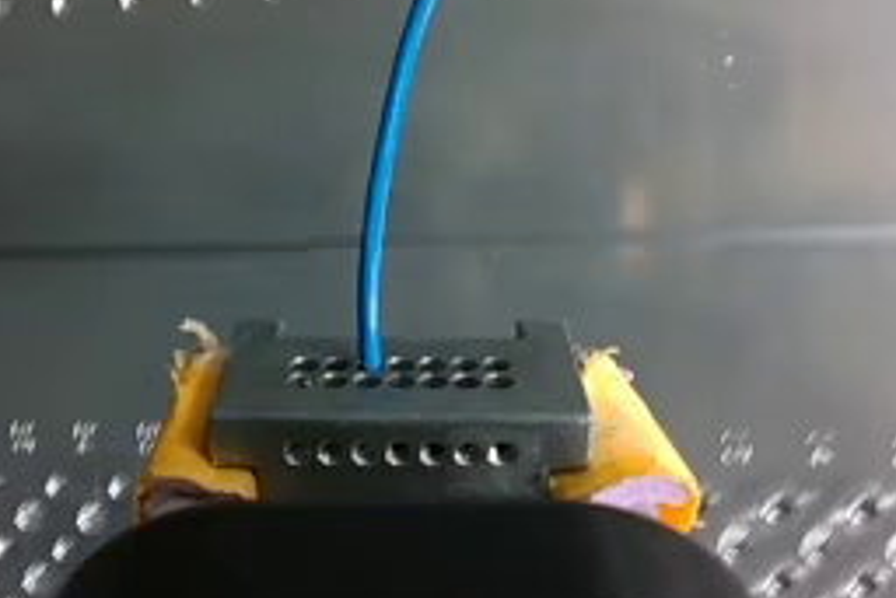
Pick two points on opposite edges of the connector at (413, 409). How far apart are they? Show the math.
True span ~ 4.2 cm
Edge pixels: (215, 409), (586, 409)
Apparent span = 586 - 215 = 371 px
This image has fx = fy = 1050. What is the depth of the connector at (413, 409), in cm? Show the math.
Depth = focal length * true span / apparent span = 1050 * 4.2 / 371 = 11.9 cm
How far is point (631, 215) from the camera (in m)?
0.26
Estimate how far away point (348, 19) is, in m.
0.27
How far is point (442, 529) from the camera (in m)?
0.09
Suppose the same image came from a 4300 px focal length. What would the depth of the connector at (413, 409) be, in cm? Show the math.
Depth = focal length * true span / apparent span = 4300 * 4.2 / 371 = 48.7 cm
